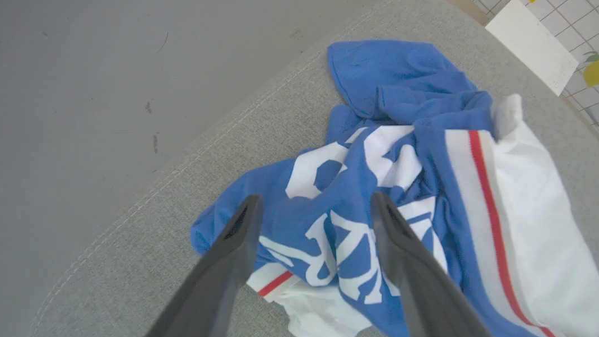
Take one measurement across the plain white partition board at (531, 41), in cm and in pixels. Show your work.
Physical span ≈ 21.5 cm
Endpoints: (499, 12), (570, 77)
Apparent span = √((570 − 499)² + (77 − 12)²) = 96 px
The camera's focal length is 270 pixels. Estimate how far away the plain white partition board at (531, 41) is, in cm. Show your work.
Depth = focal length × physical span / apparent span = 270 × 21.5 / 96 = 60.5 cm
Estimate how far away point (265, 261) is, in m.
0.161
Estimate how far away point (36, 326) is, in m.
0.177
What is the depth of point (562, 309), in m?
0.127
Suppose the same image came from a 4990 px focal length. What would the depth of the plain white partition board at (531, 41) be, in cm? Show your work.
Depth = focal length × physical span / apparent span = 4990 × 21.5 / 96 = 1117.6 cm
